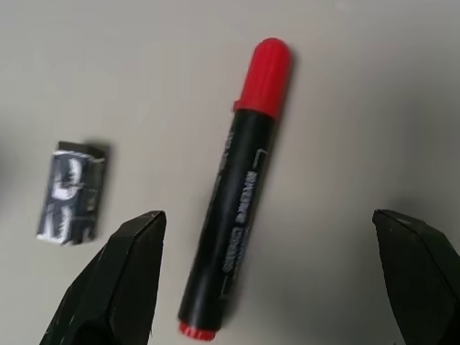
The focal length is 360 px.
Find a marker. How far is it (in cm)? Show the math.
Position in the image: (234, 194)
Edges: (196, 339), (277, 38)
Span in pixels = sqrt((277 - 196)**2 + (339 - 38)**2) = 312 px
True span ~ 12.5 cm
Depth = focal length * true span / span in pixels = 360 * 12.5 / 312 = 14.4 cm
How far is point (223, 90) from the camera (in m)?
0.153
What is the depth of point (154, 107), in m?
0.156
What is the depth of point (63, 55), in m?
0.163
